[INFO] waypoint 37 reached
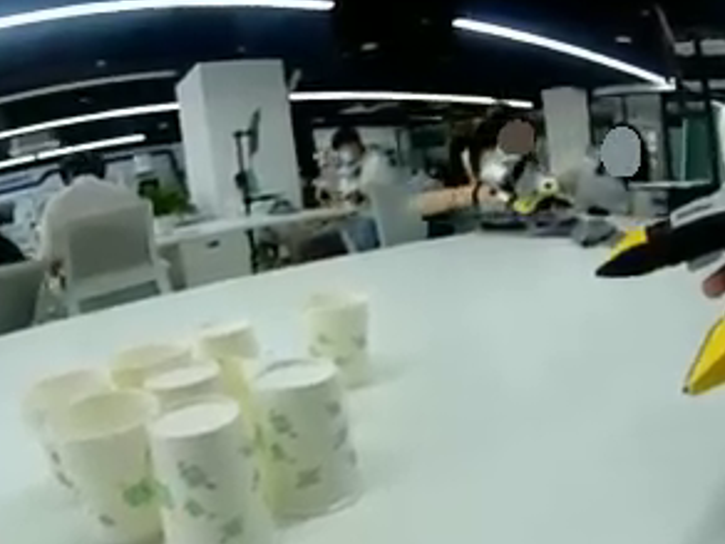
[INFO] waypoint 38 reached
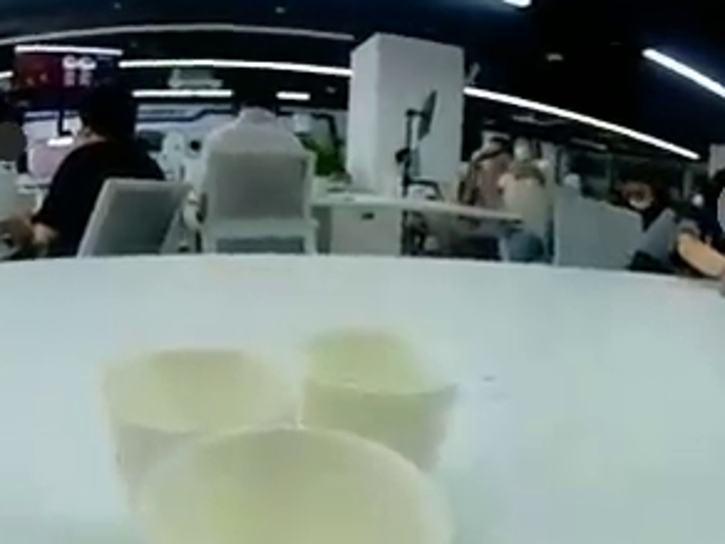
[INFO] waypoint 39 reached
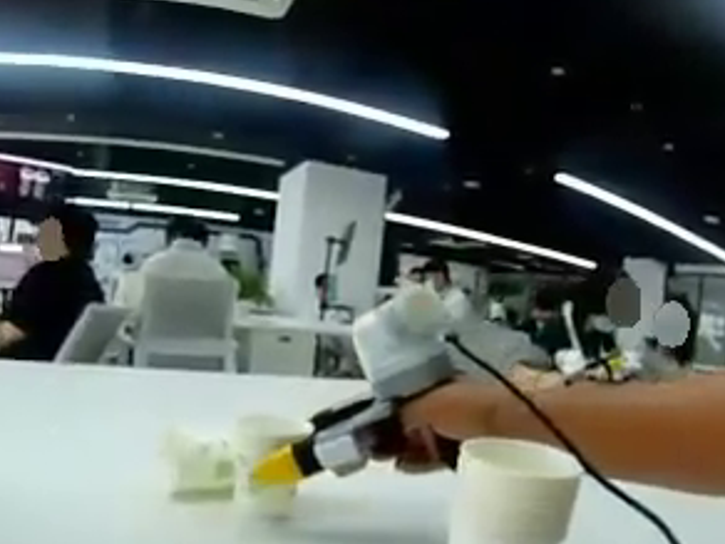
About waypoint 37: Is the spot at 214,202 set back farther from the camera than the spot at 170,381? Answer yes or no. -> Yes.
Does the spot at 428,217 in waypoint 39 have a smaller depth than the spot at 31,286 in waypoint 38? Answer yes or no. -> No.
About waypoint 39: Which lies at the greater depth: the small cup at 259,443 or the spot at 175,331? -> The spot at 175,331.
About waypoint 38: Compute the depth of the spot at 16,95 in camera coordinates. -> 226.7 centimetres.
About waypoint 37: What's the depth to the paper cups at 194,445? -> 24.3 centimetres.
